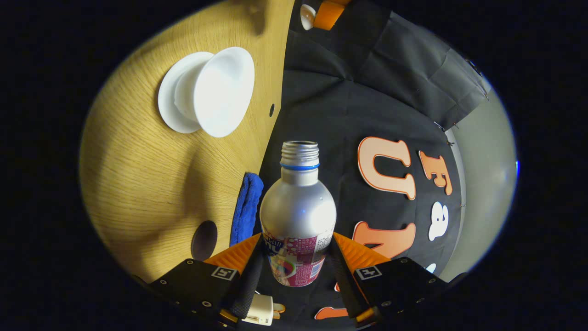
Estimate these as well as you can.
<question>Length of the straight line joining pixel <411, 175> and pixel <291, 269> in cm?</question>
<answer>76.4</answer>
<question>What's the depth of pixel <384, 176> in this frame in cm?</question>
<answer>56.6</answer>
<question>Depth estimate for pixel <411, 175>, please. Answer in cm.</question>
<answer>57.9</answer>
